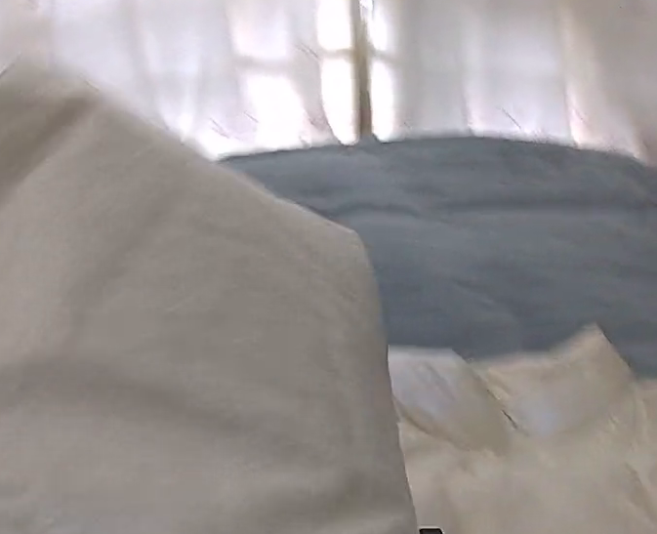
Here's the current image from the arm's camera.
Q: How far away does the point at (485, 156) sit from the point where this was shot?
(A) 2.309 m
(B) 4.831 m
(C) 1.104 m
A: (C) 1.104 m
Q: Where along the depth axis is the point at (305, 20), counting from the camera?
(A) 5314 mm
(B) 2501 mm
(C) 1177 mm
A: (C) 1177 mm
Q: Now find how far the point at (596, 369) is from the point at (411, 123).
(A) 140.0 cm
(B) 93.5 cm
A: (B) 93.5 cm
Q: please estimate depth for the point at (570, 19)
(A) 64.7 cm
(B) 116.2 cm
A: (B) 116.2 cm
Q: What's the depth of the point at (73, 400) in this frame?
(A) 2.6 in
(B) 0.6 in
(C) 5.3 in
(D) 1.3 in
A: (A) 2.6 in
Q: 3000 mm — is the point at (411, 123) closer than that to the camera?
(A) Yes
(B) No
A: (A) Yes
